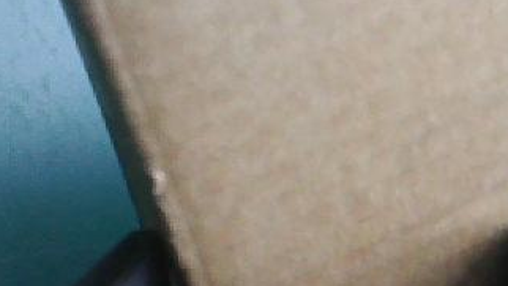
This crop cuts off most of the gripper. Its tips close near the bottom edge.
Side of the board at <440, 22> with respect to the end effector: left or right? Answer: right
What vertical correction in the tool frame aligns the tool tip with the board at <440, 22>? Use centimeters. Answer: up: 4.2
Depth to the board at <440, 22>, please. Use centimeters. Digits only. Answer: 10.6
